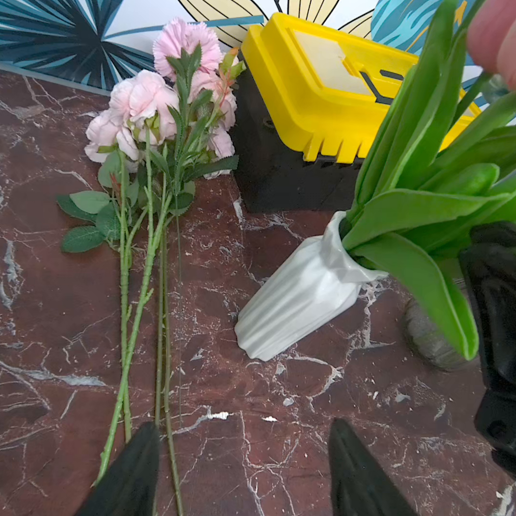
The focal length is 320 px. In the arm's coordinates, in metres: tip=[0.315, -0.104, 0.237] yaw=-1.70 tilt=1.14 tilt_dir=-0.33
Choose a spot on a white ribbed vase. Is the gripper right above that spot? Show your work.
White ribbed vase: pixel (296, 301)
Where the gripper would land: (131, 474)
Offset right in the image: about 0.086 m
Offset up in the image: about 0.101 m
Image right, in the arm's axes = (cos(yaw), sin(yaw)) = (cos(-1.70), sin(-1.70)) = (-0.129, -0.992)
Image up, in the arm's axes = (-sin(yaw), cos(yaw)) = (0.992, -0.129)
Move = offset right * image right + offset up * image up = 0.086 * (-0.129, -0.992) + 0.101 * (0.992, -0.129) = (0.089, -0.098) m
Target = tip + move = (0.315, -0.104) + (0.089, -0.098) = (0.404, -0.202) m
Length of the move = sqrt(0.089^2 + (-0.098)^2) = 0.132 m
Lined up (within 0.02 m)? 0.132 >= 0.02, so no
